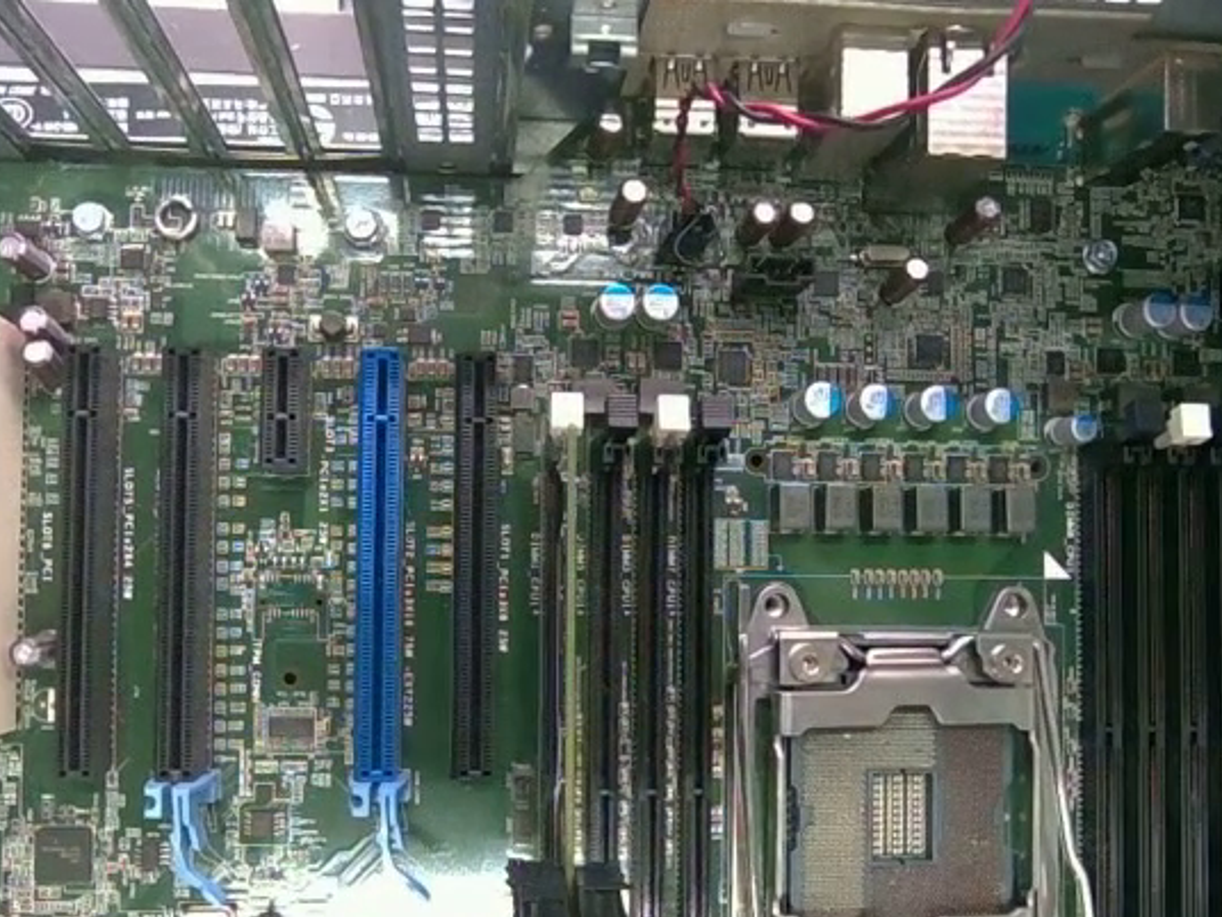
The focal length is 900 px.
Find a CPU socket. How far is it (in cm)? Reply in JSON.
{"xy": [919, 856], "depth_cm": 20.2}
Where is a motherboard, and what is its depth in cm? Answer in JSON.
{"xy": [322, 557], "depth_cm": 19.8}
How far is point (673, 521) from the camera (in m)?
0.202
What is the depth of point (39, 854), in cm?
19.2
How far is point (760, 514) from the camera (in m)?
0.205
